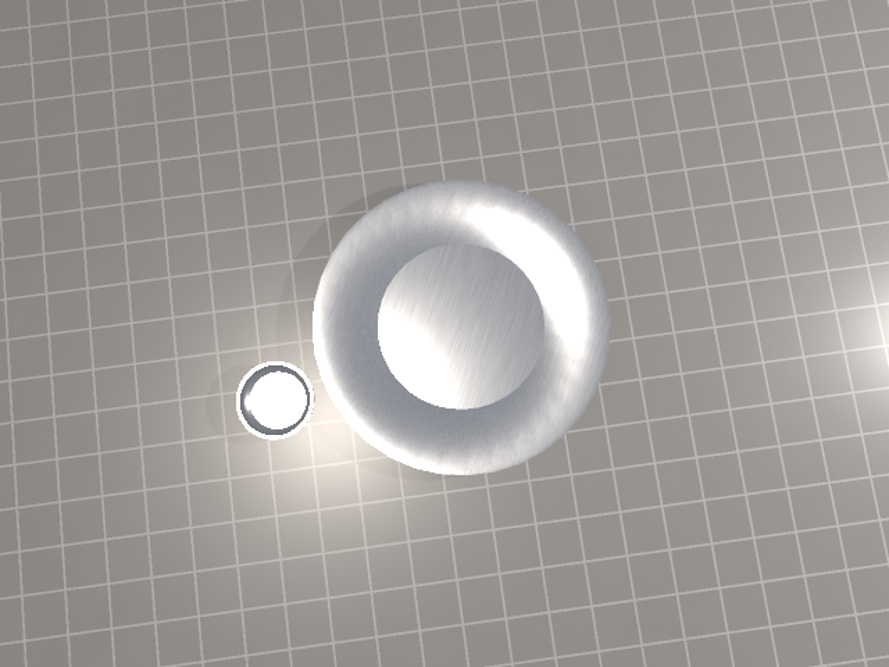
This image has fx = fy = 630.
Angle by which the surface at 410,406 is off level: 20 deg
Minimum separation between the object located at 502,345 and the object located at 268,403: 0.4 in
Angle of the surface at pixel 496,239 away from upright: 70 deg
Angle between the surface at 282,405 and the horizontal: 0 deg
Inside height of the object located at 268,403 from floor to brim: 0.3 in
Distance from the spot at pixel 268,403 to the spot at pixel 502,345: 6.9 in
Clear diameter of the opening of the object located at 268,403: 2.0 in
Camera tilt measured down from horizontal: 83 deg
